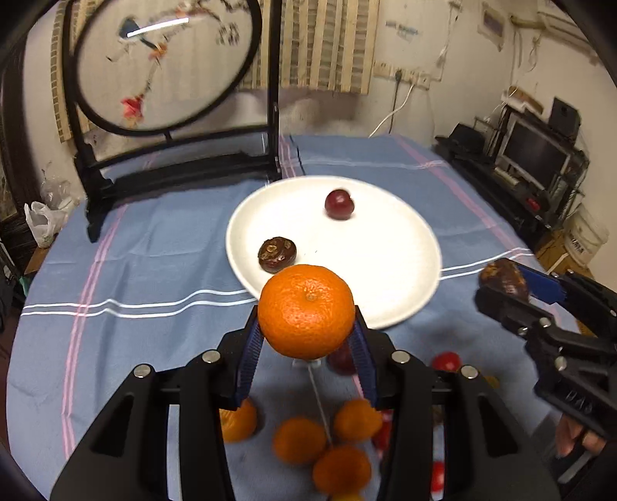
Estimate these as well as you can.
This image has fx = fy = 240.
For this photo, is the red plum at pixel (x=339, y=204) or the small dark brown fruit at pixel (x=276, y=254) closer to the camera? Answer: small dark brown fruit
For this photo, is the white plate at pixel (x=393, y=247) or the blue striped cloth at pixel (x=154, y=270) closer to the camera? Answer: blue striped cloth
For this photo, is the point at (x=196, y=350) or the point at (x=426, y=305) closer to the camera? Answer: point at (x=196, y=350)
For this photo, is the point at (x=400, y=123) or the point at (x=174, y=315) closer to the camera? Answer: point at (x=174, y=315)
For this photo, is the point at (x=412, y=85) or the point at (x=344, y=371) closer to the camera? Answer: point at (x=344, y=371)
Please report the distance between the lens and the point at (x=238, y=155). Use centimetres. A rough figure will do. Digits only. Answer: 35
